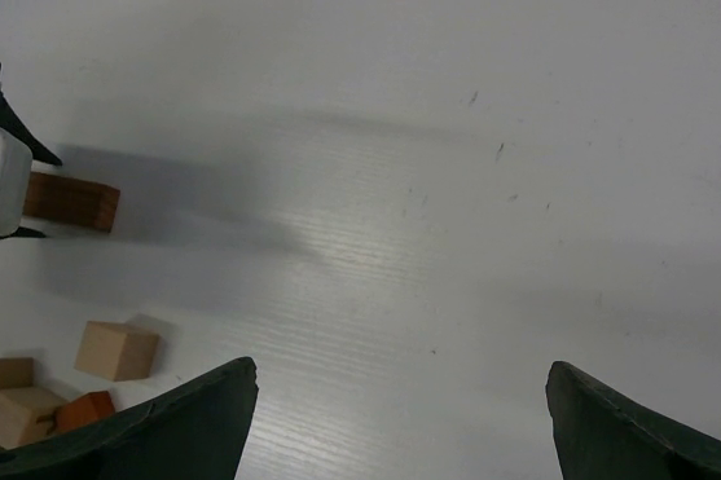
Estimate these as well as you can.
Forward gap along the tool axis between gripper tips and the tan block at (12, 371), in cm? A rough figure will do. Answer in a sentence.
That'd be 9 cm.
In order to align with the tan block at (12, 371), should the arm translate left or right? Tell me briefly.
Looks like left.
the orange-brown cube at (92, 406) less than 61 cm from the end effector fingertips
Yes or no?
Yes
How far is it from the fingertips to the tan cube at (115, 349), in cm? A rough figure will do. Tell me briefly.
23 cm away.
